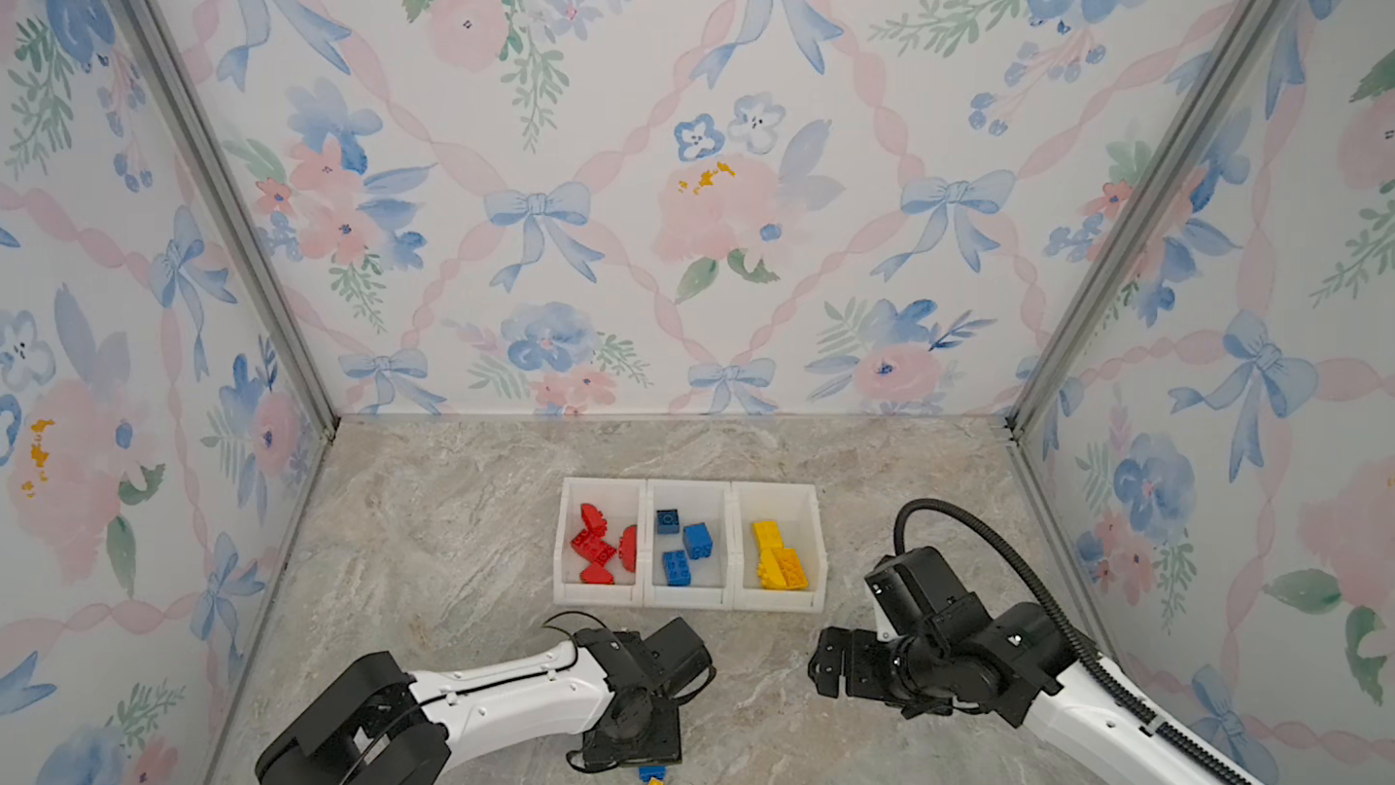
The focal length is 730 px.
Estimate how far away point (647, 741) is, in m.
0.759
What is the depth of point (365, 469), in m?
1.167
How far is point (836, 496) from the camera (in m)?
1.134
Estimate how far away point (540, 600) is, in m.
1.015
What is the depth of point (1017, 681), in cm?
52.1
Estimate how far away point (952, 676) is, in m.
0.561
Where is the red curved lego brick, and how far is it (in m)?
(595, 527), 1.069 m
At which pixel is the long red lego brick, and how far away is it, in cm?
(591, 542), 105.1 cm
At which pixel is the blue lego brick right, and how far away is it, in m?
(698, 537), 1.052 m
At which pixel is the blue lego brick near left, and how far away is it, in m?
(679, 574), 1.018 m
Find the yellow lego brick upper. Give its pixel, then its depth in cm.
(770, 537), 106.0 cm
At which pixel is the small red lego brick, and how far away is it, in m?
(598, 574), 1.035 m
